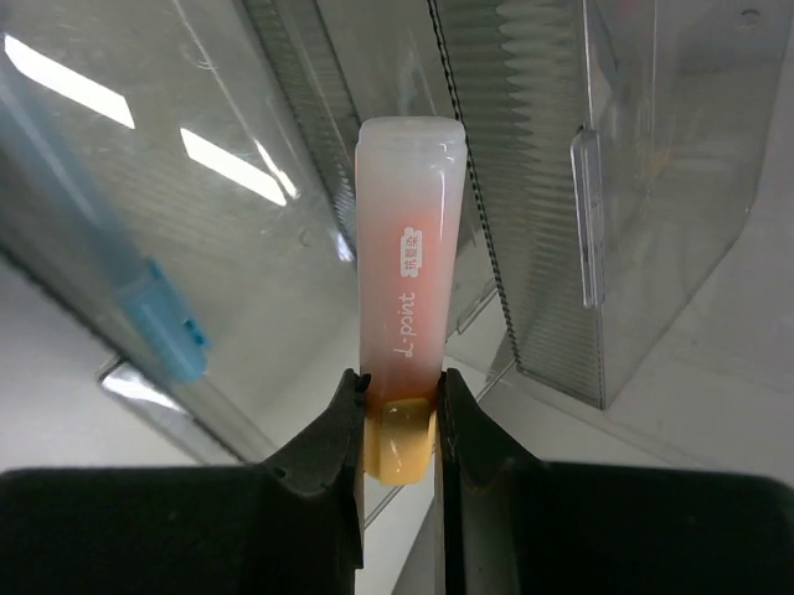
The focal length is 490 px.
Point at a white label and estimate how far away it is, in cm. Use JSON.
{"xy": [412, 238], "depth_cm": 10.6}
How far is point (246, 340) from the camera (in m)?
0.269
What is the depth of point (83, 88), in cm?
18.2
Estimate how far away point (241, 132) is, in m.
0.231
